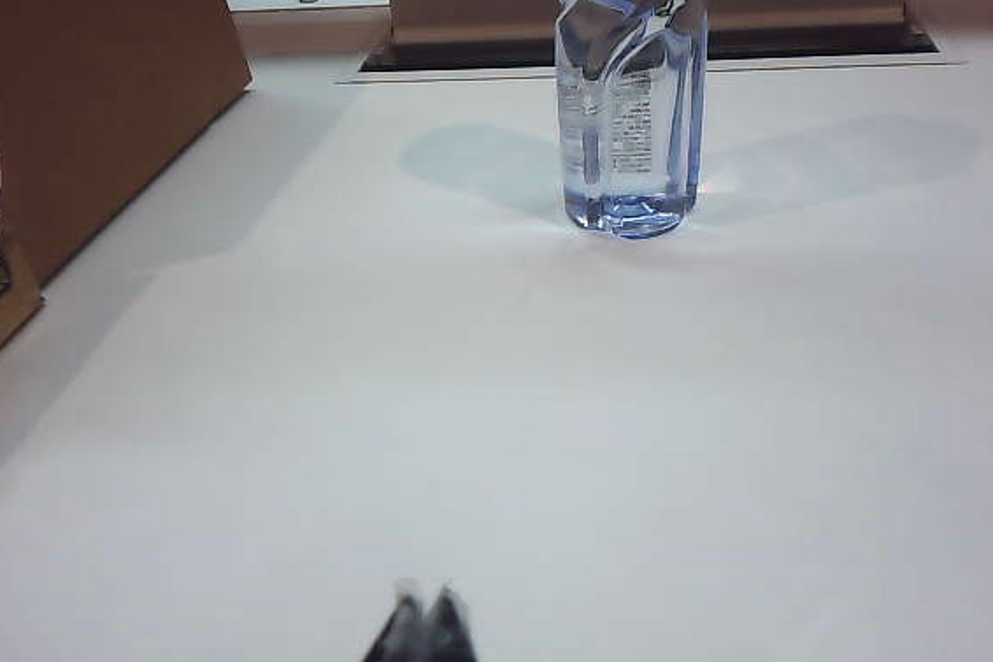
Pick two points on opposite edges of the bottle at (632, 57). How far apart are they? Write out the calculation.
Physical size: about 6.1 cm
Edges: (555, 57), (706, 57)
Size in the image = 706 - 555 = 151 px
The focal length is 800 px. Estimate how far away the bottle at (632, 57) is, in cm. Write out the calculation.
Distance from the camera = focal length * physical size / size in the image = 800 * 6.1 / 151 = 32.3 cm
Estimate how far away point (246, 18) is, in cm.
66.7
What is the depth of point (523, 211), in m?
0.39
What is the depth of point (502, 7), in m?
0.58
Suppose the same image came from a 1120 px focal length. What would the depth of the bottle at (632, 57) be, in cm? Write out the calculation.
Distance from the camera = focal length * physical size / size in the image = 1120 * 6.1 / 151 = 45.2 cm
